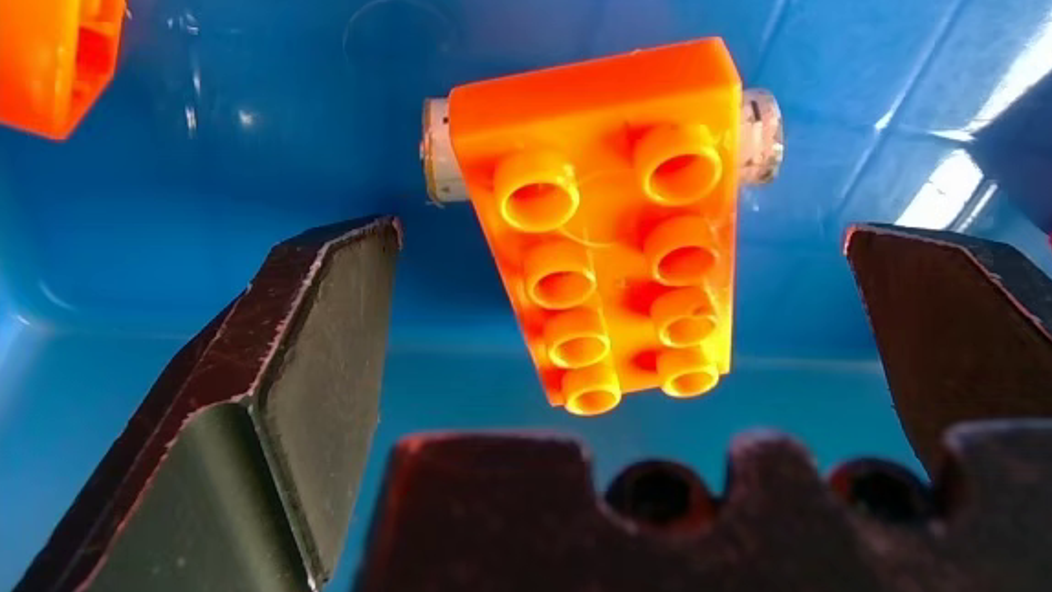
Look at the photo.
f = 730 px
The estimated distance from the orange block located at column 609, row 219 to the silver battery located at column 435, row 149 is 23 millimeters.
